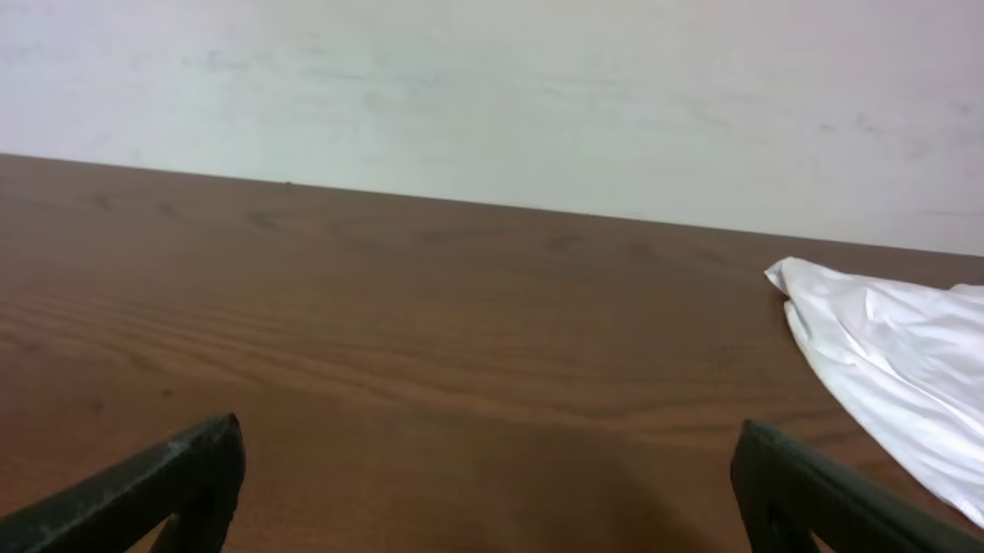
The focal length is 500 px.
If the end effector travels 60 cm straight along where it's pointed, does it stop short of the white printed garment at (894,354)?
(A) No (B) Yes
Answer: (A) No
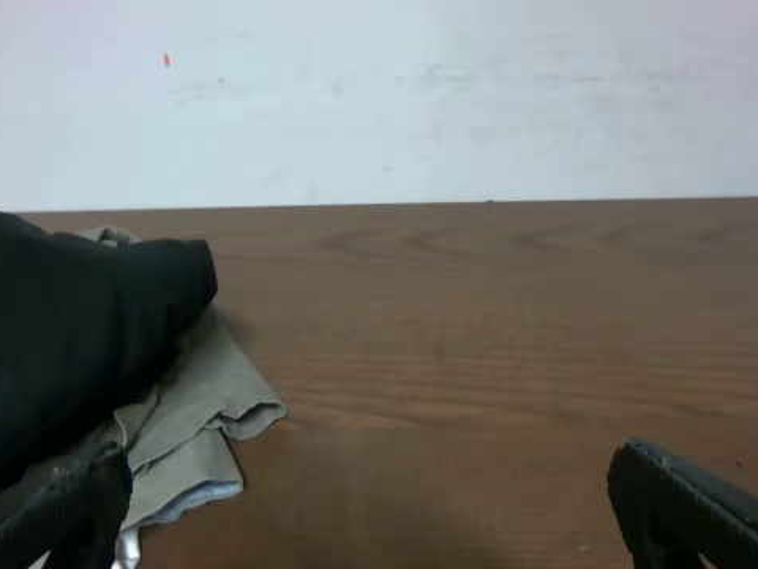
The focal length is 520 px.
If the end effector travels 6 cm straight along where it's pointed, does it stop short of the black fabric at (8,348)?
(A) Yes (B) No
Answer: (A) Yes
